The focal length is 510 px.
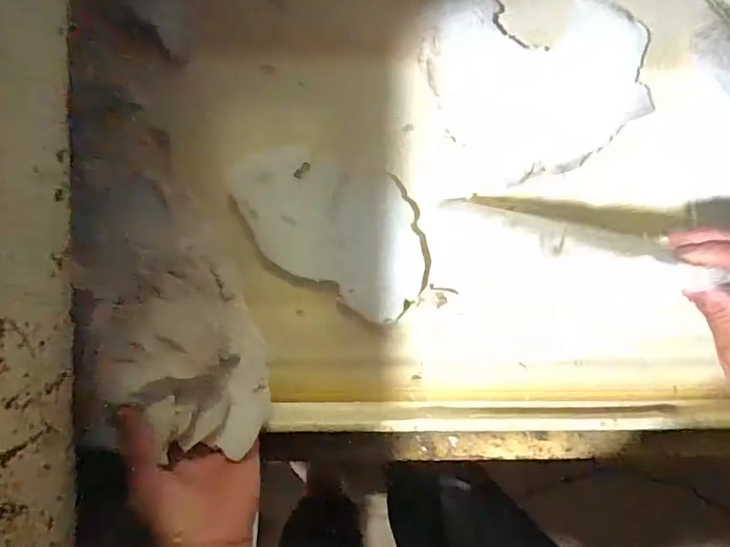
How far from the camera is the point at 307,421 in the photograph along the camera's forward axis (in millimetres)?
424

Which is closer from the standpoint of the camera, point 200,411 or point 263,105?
point 200,411

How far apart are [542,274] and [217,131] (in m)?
0.30

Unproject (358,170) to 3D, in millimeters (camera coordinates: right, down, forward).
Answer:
(-6, -85, 420)

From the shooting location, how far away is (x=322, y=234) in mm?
418

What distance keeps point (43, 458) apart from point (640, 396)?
16.48 inches

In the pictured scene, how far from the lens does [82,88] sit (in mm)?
350

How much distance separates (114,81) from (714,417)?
20.13 inches

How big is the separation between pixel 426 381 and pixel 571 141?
0.23m

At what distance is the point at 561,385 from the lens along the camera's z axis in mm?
436

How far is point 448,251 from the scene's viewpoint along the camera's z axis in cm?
43.3

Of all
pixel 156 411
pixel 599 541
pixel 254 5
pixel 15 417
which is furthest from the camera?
pixel 599 541

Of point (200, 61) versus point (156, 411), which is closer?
point (156, 411)

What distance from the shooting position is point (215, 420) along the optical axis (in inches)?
14.09

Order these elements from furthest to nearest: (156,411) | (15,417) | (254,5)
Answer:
(254,5) → (156,411) → (15,417)

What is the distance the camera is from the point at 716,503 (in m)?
0.45

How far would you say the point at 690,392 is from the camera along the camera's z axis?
15.62 inches

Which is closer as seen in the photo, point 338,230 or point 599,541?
point 338,230

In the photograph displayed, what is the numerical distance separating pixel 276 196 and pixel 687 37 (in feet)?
1.20

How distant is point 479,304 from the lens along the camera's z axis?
17.32 inches

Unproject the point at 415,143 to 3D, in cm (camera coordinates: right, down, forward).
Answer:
(4.2, -10.7, 41.8)

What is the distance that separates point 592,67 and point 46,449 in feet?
1.53

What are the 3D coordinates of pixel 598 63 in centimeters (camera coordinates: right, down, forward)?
(19.0, -17.1, 41.6)
